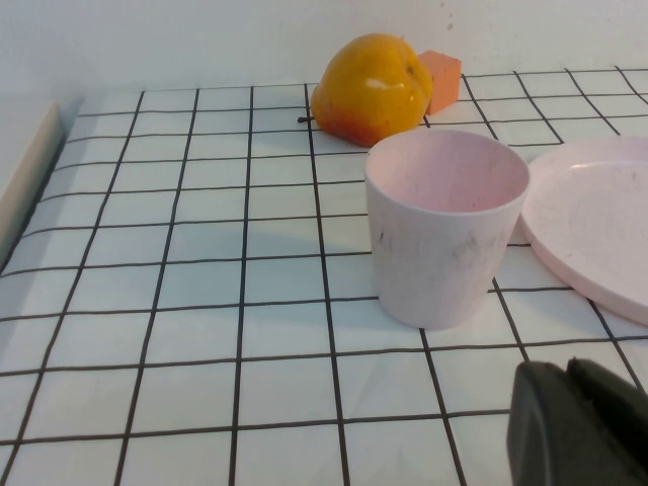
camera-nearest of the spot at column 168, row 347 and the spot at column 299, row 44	the spot at column 168, row 347
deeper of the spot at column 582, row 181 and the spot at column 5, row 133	the spot at column 5, row 133
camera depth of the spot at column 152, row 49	53.1 cm
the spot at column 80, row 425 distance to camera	28.4 cm
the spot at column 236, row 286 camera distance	35.6 cm
